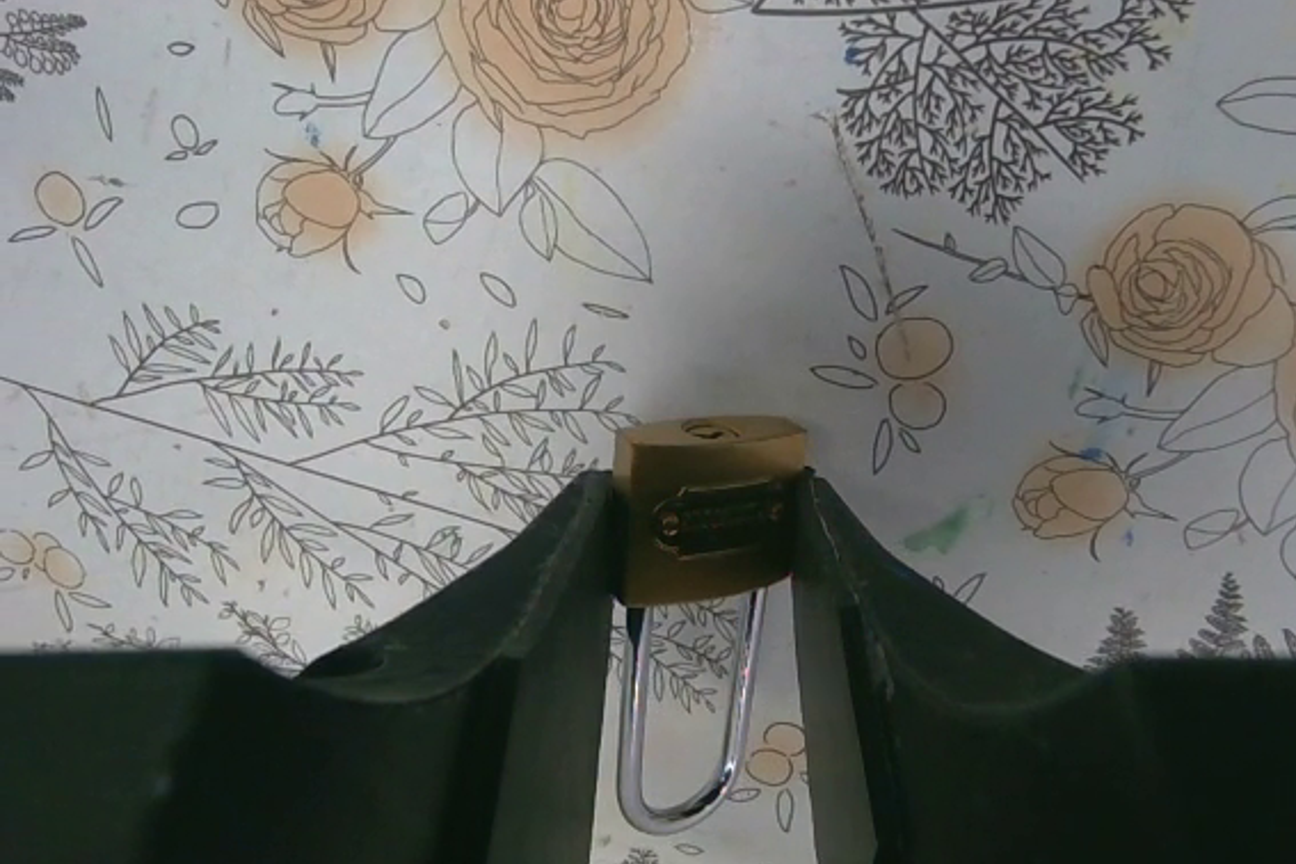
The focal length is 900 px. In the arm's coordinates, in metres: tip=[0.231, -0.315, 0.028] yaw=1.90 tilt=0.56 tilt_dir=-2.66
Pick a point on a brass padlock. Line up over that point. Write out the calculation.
Brass padlock: pixel (702, 483)
Going straight down, the gripper lands at: (705, 491)
Offset right in the picture ≈ 0.001 m
Offset up in the picture ≈ 0.009 m
Picture right, in the arm's axes = (cos(yaw), sin(yaw)) = (cos(1.90), sin(1.90)) = (-0.323, 0.946)
Picture up, in the arm's axes = (-sin(yaw), cos(yaw)) = (-0.946, -0.323)
Move = offset right × picture right + offset up × picture up = 0.001 × (-0.323, 0.946) + 0.009 × (-0.946, -0.323) = (-0.009, -0.002) m
Goal = tip + move = (0.231, -0.315) + (-0.009, -0.002) = (0.222, -0.317) m
Length of the move = √((-0.009)² + (-0.002)²) = 0.009 m
Lined up before moving (within 0.02 m)? 0.009 < 0.02, so yes
